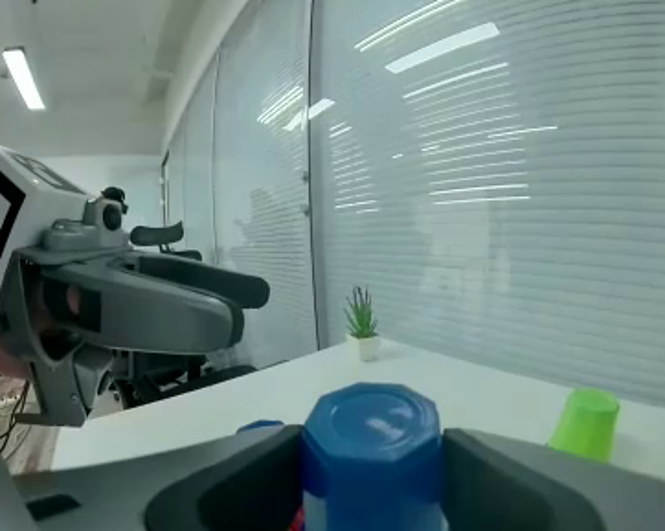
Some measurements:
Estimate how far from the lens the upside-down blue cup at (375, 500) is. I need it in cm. 6.5 cm.
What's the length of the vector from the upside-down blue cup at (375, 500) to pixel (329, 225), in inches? 30.1 in.
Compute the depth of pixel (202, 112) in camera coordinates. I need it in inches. 72.7 in.
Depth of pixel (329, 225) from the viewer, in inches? 31.8 in.
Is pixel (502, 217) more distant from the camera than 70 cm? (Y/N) N.
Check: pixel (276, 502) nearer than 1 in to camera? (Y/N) N.
